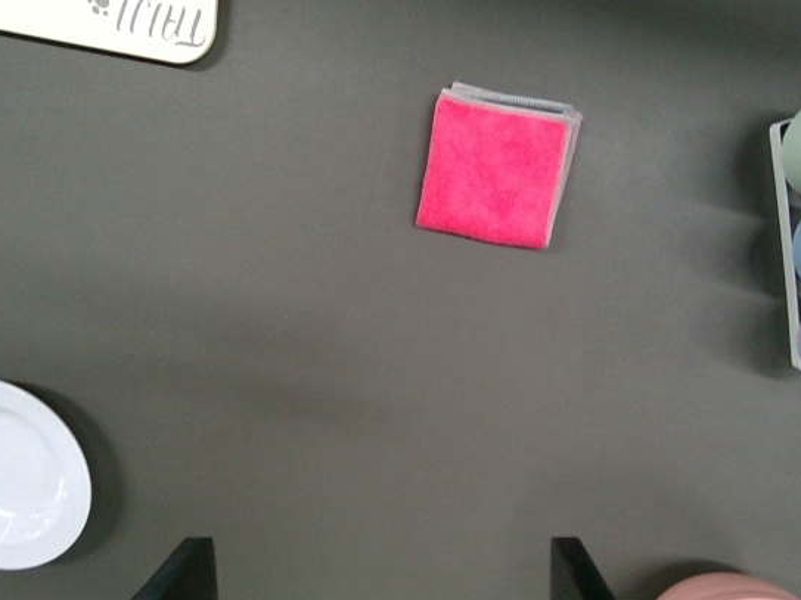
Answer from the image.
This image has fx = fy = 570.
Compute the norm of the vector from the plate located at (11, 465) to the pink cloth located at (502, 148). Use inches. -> 23.8 inches
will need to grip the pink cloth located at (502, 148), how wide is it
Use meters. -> 0.118 meters
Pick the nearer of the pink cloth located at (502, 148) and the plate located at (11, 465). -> The pink cloth
